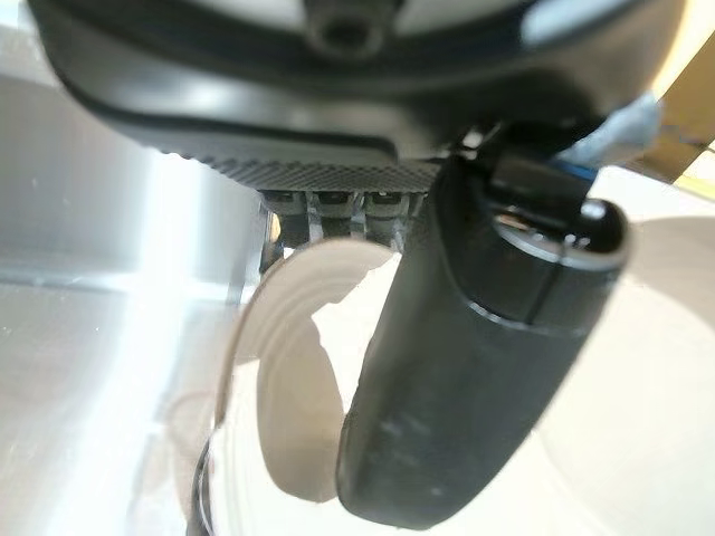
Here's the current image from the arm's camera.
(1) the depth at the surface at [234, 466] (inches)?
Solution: 4.2 inches
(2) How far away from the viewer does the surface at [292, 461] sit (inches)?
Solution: 4.7 inches
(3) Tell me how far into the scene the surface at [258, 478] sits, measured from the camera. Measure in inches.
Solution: 4.3 inches
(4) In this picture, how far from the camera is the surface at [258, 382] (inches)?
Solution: 4.5 inches
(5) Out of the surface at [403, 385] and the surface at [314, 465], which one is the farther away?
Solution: the surface at [314, 465]
